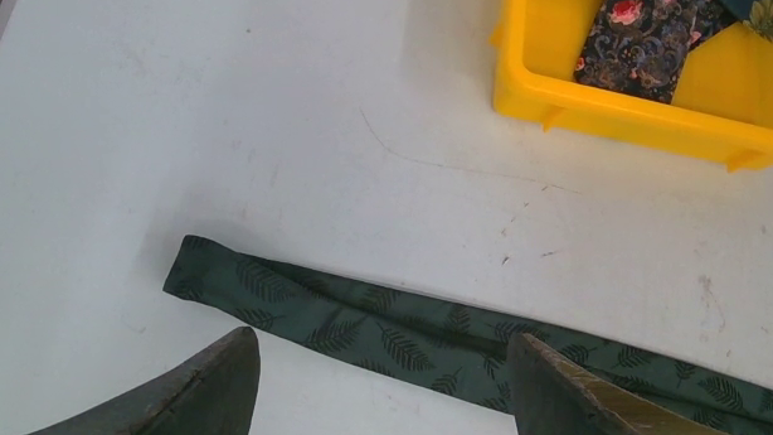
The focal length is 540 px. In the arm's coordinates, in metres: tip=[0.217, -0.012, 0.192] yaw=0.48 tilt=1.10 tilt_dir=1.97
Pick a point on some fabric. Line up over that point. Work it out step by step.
Fabric: at (424, 341)
Spot straight below the gripper: (332, 373)
Error right in the image ≈ 0.056 m
Error up in the image ≈ 0.019 m
Image right, in the arm's axes = (cos(yaw), sin(yaw)) = (cos(0.48), sin(0.48)) = (0.887, 0.462)
Image up, in the arm's axes = (-sin(yaw), cos(yaw)) = (-0.462, 0.887)
Move = error right × image right + error up × image up = 0.056 × (0.887, 0.462) + 0.019 × (-0.462, 0.887) = (0.041, 0.043) m
New position = tip + move = (0.217, -0.012) + (0.041, 0.043) = (0.258, 0.031) m
Length of the move = √(0.041² + 0.043²) = 0.059 m
Lined up to begin with (within 0.02 m)? 0.059 ≥ 0.02, so no
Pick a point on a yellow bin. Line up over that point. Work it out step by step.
Yellow bin: at (748, 90)
Spot straight below the gripper: (332, 373)
Error right in the image ≈ 0.322 m
Error up in the image ≈ 0.219 m
Image right, in the arm's axes = (cos(yaw), sin(yaw)) = (cos(0.48), sin(0.48)) = (0.887, 0.462)
Image up, in the arm's axes = (-sin(yaw), cos(yaw)) = (-0.462, 0.887)
Move = error right × image right + error up × image up = 0.322 × (0.887, 0.462) + 0.219 × (-0.462, 0.887) = (0.184, 0.343) m
New position = tip + move = (0.217, -0.012) + (0.184, 0.343) = (0.401, 0.331) m
Length of the move = √(0.184² + 0.343²) = 0.389 m
Lined up to begin with (within 0.02 m)? 0.389 ≥ 0.02, so no
